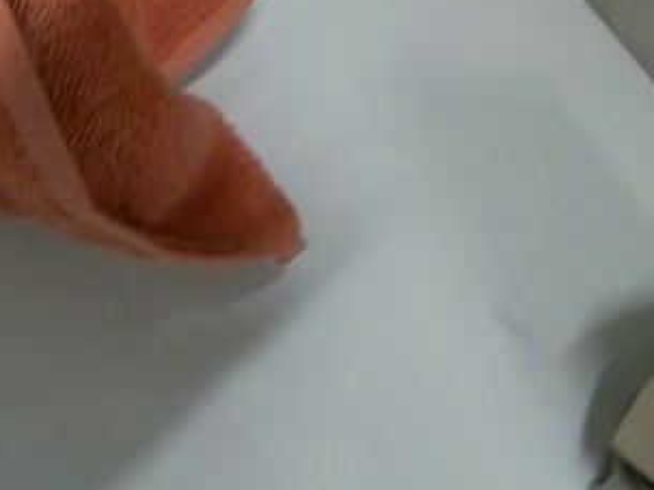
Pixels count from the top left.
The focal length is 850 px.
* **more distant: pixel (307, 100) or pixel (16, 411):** pixel (307, 100)
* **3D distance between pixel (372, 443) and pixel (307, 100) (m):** 0.155
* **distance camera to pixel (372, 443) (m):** 0.304
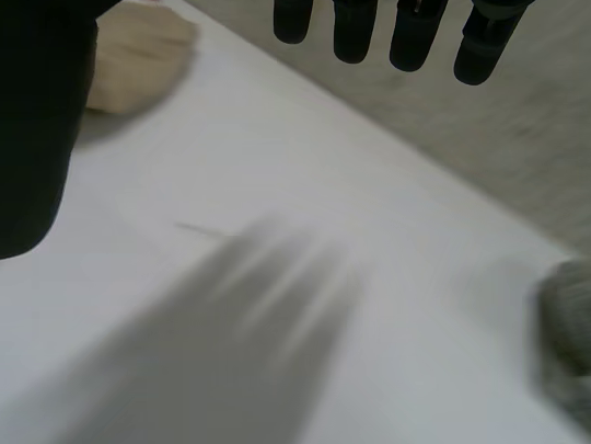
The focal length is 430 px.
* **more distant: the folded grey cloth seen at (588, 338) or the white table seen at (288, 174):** white table
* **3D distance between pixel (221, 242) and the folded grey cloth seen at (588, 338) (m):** 0.256
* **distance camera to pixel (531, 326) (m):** 0.393
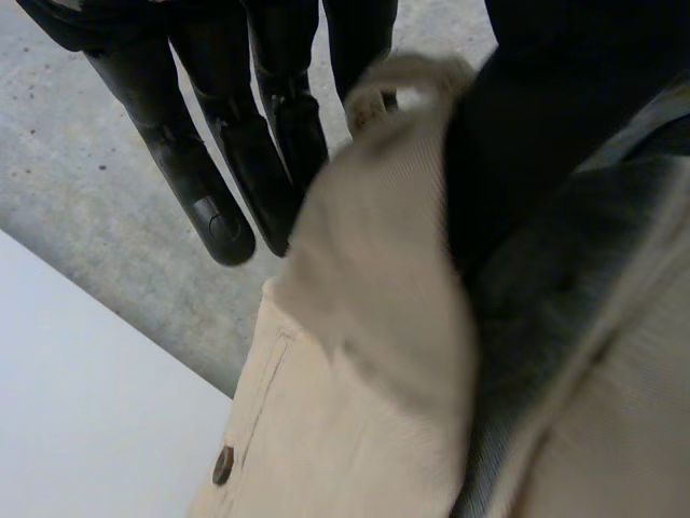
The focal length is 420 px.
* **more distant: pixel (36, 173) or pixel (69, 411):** pixel (36, 173)
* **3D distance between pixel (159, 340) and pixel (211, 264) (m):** 0.103
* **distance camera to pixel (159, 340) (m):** 0.462
